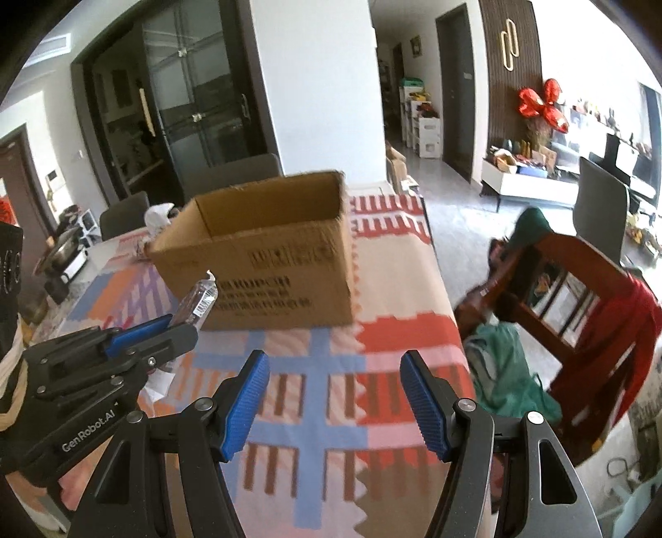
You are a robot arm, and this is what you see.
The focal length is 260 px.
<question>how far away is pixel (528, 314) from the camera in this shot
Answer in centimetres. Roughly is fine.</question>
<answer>40</answer>
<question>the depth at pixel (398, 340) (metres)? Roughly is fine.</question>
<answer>0.29</answer>
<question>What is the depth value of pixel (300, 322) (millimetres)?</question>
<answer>315</answer>
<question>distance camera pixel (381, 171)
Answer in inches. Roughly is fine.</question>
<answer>54</answer>
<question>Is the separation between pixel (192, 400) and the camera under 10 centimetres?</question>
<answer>No.</answer>
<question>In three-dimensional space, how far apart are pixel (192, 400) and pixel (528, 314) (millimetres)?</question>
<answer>583</answer>
